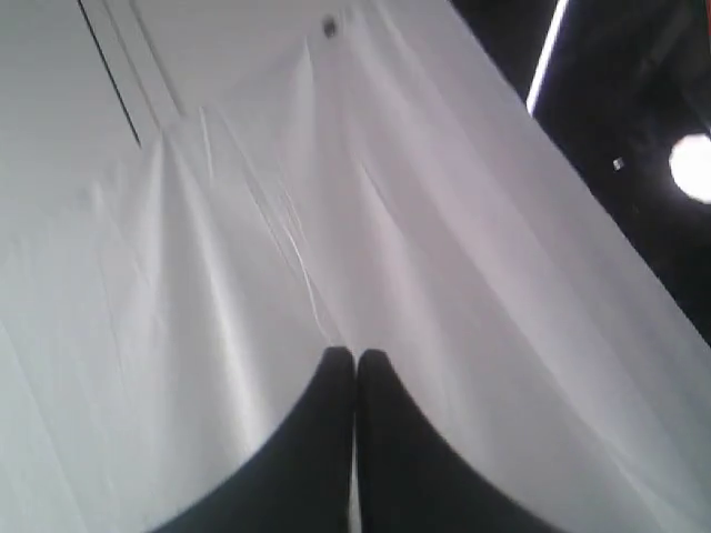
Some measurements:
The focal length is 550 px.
Let me know whether the surface at [333, 513] is farther from the camera than 3.1 cm. (yes/no) Answer: yes
Let me know whether the surface at [376, 425] is farther from the camera than 19 cm. (yes/no) Answer: no
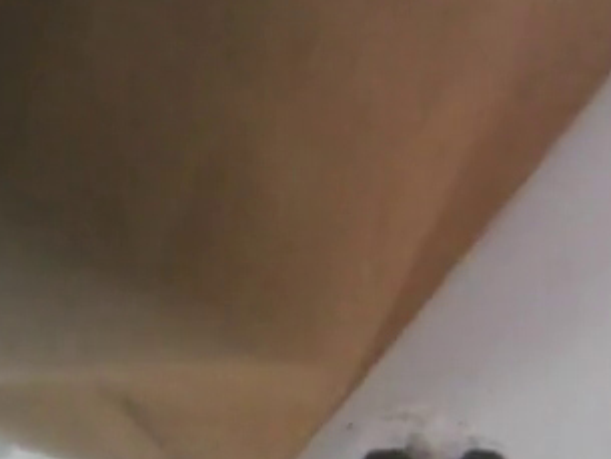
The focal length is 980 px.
Let me know whether the surface at [469, 339] is farther from the camera than 29 cm. (yes/no) Answer: no
Let me know whether the surface at [307, 19] is farther from the camera than 5 cm. (yes/no) Answer: yes
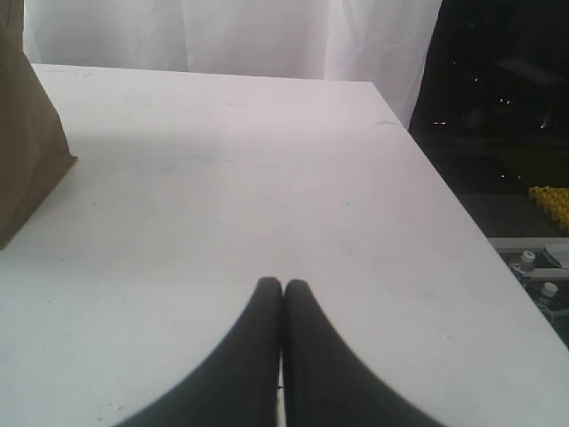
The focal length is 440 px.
Let me know whether the surface at [128, 205] is farther from the camera than 70 cm. (yes/no) Answer: no
Let me know whether the surface at [309, 246] is farther from the camera than 60 cm. (yes/no) Answer: no
